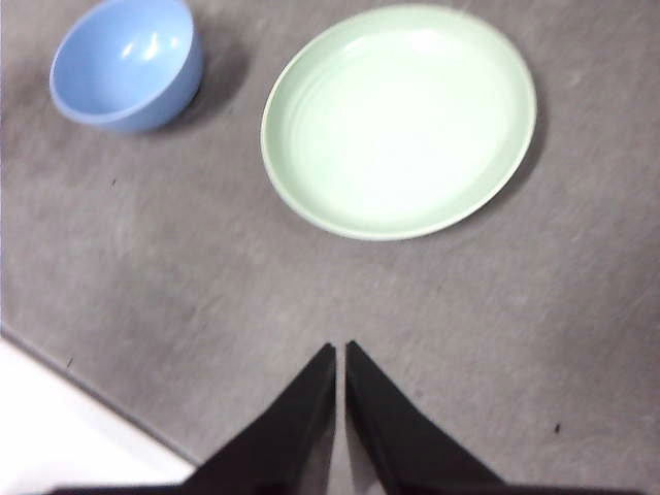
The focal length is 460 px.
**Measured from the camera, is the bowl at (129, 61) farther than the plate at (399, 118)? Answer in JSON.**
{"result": true}

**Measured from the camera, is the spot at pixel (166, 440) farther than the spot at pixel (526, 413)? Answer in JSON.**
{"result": true}

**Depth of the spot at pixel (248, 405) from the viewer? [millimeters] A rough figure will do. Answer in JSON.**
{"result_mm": 319}

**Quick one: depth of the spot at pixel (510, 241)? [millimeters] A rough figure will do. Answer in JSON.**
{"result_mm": 316}

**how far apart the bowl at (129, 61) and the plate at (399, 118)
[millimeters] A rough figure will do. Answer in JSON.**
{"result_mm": 274}

